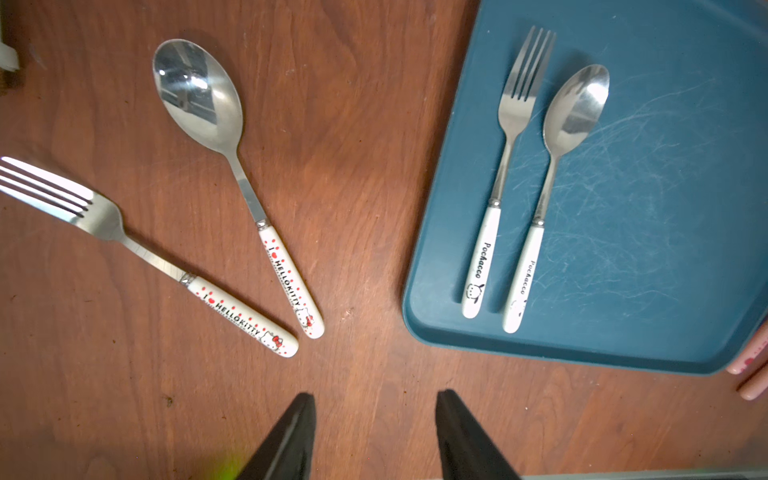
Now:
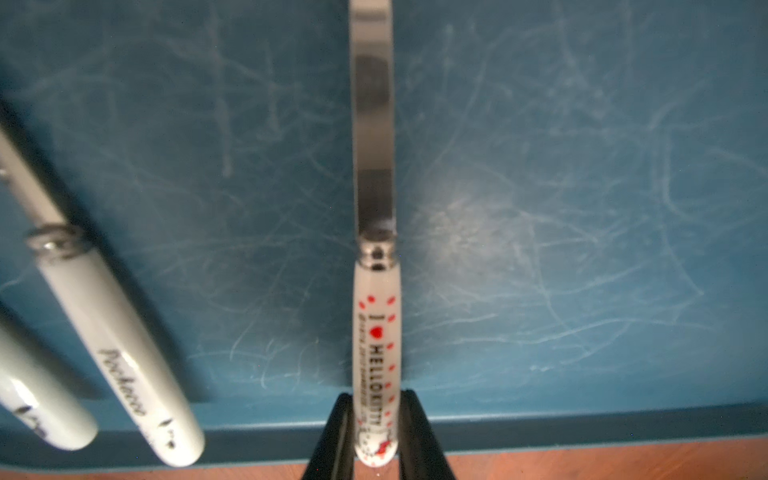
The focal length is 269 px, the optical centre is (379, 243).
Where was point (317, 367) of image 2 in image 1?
[556, 297]
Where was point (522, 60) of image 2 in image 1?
[645, 202]
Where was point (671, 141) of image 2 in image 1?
[669, 227]
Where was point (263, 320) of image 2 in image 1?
[555, 268]
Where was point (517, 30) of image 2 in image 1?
[645, 197]
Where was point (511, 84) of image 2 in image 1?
[642, 207]
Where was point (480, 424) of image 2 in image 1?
[596, 353]
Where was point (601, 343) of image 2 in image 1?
[647, 302]
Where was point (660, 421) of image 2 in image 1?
[662, 365]
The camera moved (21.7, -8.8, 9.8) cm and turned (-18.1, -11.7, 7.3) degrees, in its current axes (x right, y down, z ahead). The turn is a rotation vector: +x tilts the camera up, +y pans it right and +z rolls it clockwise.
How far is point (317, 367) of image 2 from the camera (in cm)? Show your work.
Match in image 1: (556, 297)
Lens distortion: small, but non-square pixels can throw off triangulation
Estimated depth: about 9.6 cm
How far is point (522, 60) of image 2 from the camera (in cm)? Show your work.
Match in image 1: (645, 202)
Lens distortion: small, but non-square pixels can throw off triangulation
Estimated depth: about 4.8 cm
